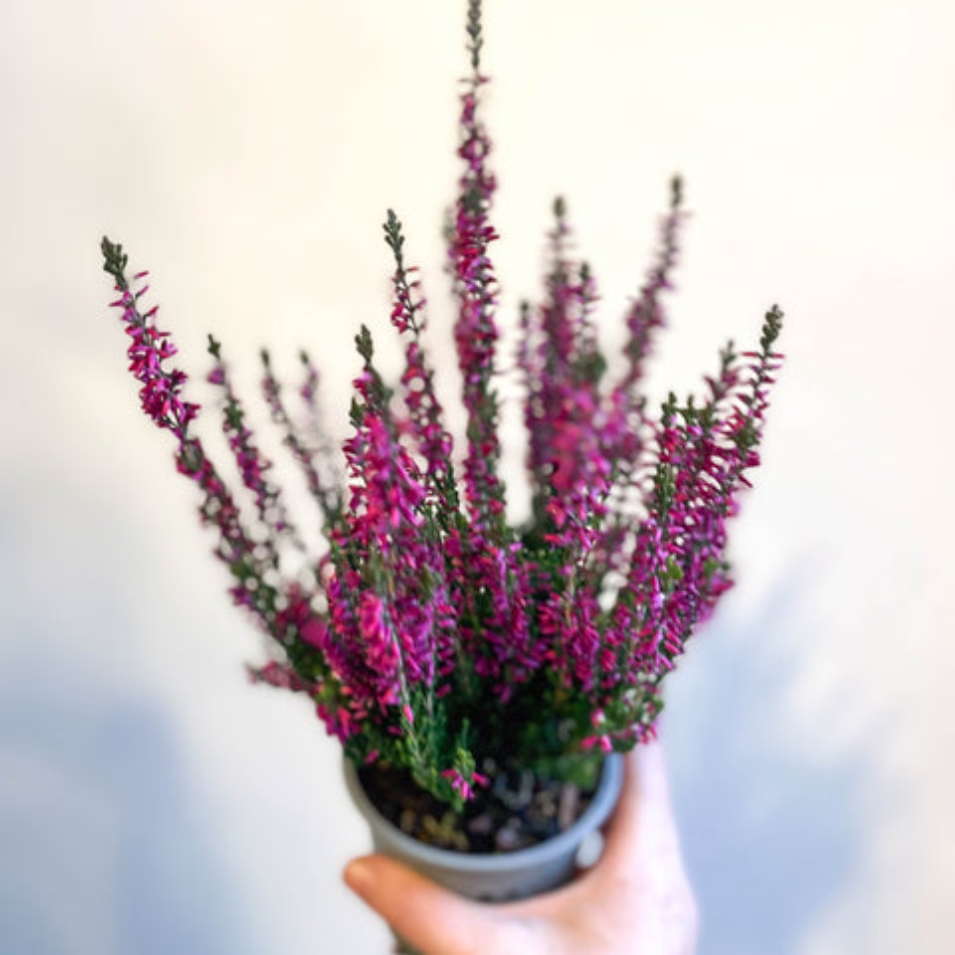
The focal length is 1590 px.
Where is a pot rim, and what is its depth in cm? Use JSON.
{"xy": [496, 858], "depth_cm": 60.2}
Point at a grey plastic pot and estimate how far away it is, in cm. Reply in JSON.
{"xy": [494, 866], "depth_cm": 60.0}
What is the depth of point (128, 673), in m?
0.831
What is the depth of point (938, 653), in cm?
80.9
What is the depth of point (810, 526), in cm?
79.9
